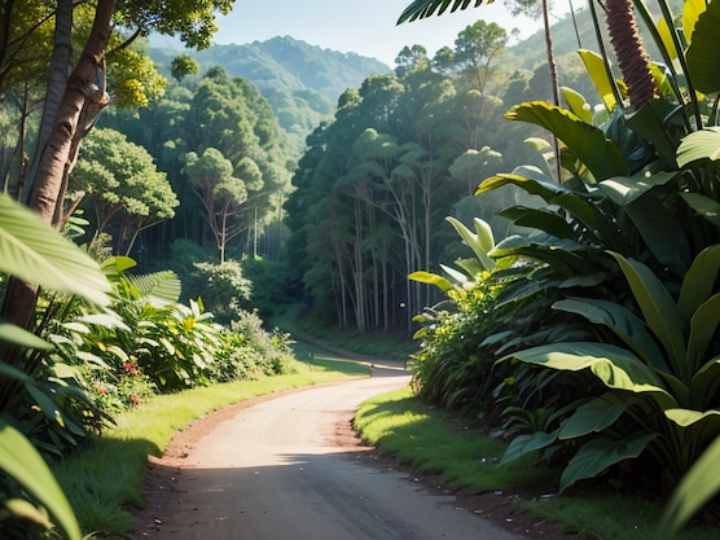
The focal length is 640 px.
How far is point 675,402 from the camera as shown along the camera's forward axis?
3.68 metres

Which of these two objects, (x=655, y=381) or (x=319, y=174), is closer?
(x=655, y=381)

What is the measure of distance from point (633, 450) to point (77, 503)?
129 inches

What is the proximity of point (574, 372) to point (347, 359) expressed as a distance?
2976 cm

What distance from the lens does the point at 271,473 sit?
6.14 meters

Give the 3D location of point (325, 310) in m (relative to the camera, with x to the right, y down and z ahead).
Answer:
(-2.48, 2.91, 46.82)

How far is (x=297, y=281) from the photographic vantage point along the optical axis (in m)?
52.5

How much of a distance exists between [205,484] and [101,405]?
178 centimetres

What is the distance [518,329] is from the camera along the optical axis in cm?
595

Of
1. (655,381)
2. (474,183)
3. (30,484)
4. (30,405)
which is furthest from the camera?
(474,183)

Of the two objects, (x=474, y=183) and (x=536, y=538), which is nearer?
(x=536, y=538)

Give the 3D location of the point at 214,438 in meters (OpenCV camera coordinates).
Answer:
(-1.97, 2.28, 8.77)

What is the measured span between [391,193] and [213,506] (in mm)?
33143

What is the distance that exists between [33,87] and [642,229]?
15275mm

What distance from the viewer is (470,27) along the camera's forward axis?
101ft

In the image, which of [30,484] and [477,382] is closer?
[30,484]

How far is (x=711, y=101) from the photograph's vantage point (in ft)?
18.3

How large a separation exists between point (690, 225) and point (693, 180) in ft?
1.15

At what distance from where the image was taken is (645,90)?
5481mm

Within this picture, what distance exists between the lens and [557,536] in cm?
373

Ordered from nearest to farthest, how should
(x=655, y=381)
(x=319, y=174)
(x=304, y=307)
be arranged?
1. (x=655, y=381)
2. (x=319, y=174)
3. (x=304, y=307)

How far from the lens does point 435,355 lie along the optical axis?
1004cm

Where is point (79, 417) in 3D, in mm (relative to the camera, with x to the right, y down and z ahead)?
(-2416, 1273, 5623)
